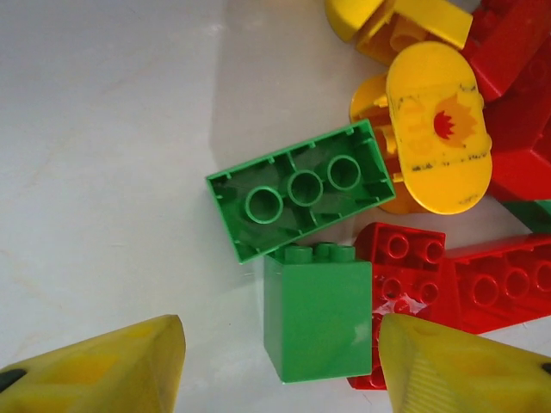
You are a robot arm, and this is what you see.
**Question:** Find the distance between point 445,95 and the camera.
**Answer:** Its depth is about 12.4 cm.

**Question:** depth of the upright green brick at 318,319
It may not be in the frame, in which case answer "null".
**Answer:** It's 11.2 cm away.

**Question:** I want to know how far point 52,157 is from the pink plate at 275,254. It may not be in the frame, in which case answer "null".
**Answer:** null

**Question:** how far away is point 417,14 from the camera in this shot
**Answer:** Point 417,14 sits about 12.3 cm away.

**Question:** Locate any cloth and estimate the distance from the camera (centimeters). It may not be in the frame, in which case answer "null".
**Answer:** null

